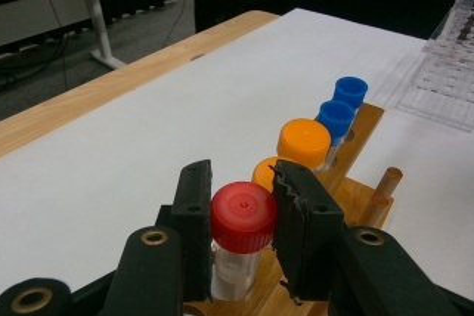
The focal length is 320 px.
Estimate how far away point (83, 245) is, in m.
0.24
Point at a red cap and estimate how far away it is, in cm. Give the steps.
Pixel: (244, 210)
Edge pixels: (244, 182), (244, 253)
Span in the image = 253 - 182 = 71 px
Actual span ≈ 2.2 cm
Depth = focal length × actual span / span in the image = 320 × 2.2 / 71 = 9.9 cm
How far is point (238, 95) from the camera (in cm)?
39.3
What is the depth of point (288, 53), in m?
0.47
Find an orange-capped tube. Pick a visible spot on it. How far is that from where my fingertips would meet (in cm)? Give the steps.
Where the fingertips would meet: at (239, 199), depth ≈ 11.4 cm
Orange-capped tube: at (304, 136), depth ≈ 13.2 cm
Ahead = object depth - fingertip depth = 13.2 - 11.4 = 1.8 cm
Right of the fingertips ≈ 2.8 cm
Down from the fingertips ≈ -2.4 cm
Straight-line distance = √(ahead² + right² + down²) = √(1.8² + 2.8² + (-2.4)²) = 4.1 cm
